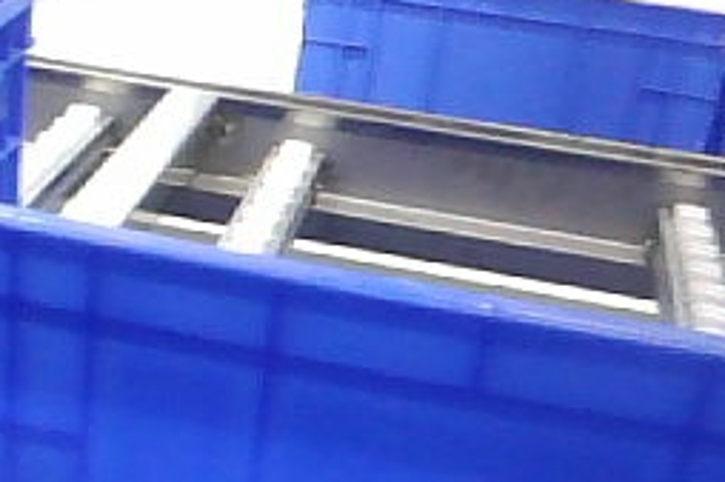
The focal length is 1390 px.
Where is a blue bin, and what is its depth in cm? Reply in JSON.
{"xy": [469, 49], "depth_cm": 109.8}
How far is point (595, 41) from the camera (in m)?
1.072
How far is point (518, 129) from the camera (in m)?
0.932
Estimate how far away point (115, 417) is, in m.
0.477
